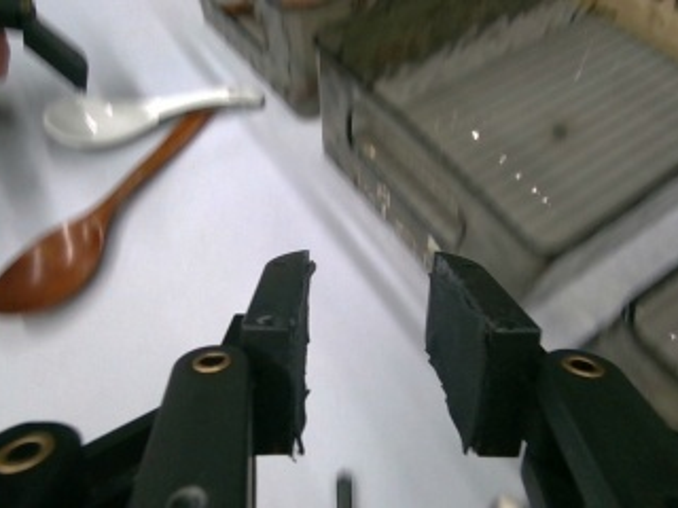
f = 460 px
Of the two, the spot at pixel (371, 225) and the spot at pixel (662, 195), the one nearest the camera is the spot at pixel (662, 195).
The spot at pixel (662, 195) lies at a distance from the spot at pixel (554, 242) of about 0.066 meters.
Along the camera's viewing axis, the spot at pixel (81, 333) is 0.227 meters out.
